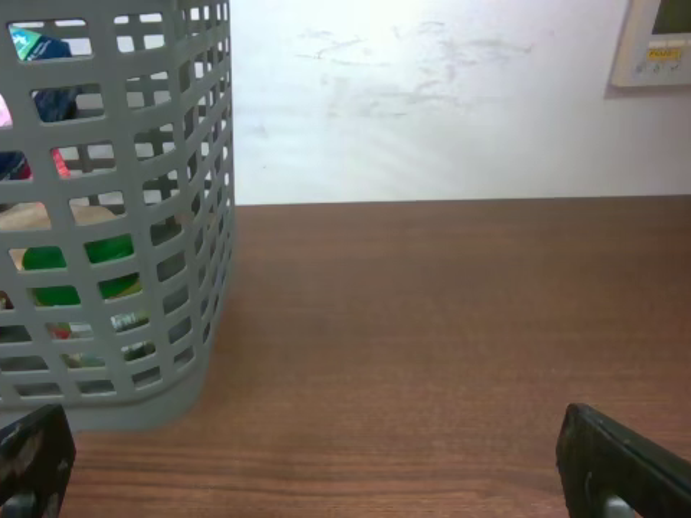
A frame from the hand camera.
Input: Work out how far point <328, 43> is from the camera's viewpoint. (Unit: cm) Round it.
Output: 53 cm
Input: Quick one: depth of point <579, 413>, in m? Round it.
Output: 0.09 m
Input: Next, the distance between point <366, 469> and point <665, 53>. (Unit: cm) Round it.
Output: 56 cm
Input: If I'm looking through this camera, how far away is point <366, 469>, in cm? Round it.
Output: 28 cm
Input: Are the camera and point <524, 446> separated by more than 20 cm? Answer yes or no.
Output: Yes
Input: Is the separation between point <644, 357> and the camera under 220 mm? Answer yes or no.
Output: No
